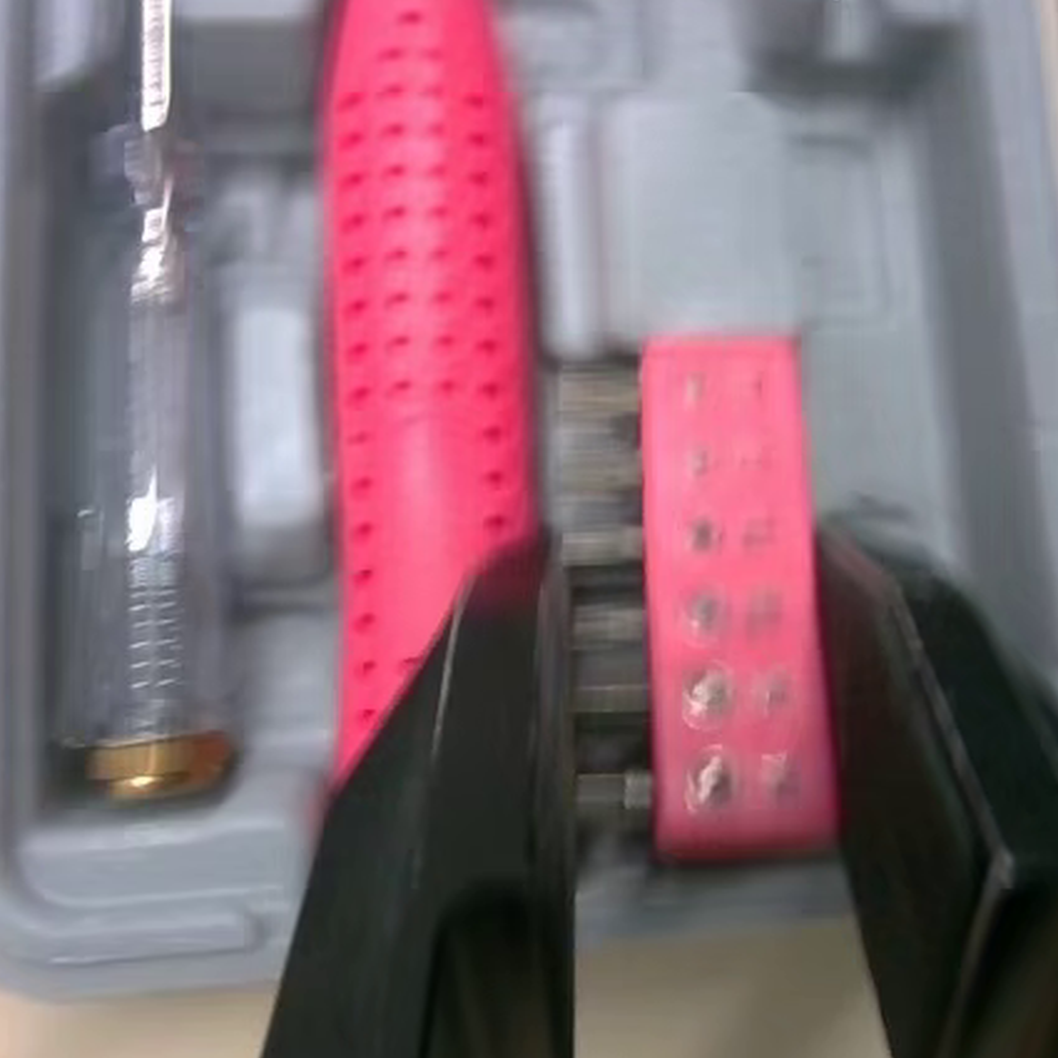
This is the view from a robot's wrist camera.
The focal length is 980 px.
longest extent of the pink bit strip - 5.1 centimetres
